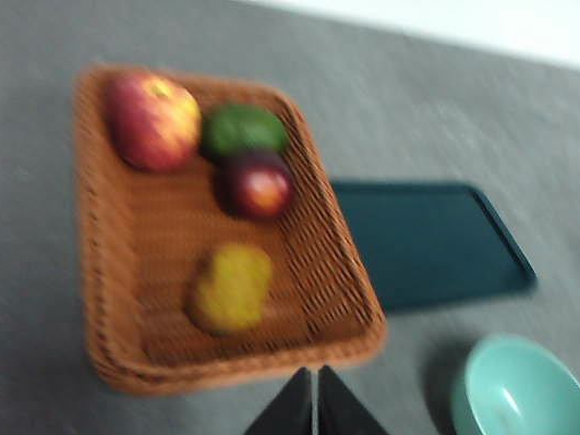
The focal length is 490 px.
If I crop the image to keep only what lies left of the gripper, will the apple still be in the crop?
yes
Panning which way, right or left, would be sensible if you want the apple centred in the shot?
left
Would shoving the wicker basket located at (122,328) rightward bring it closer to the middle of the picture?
yes
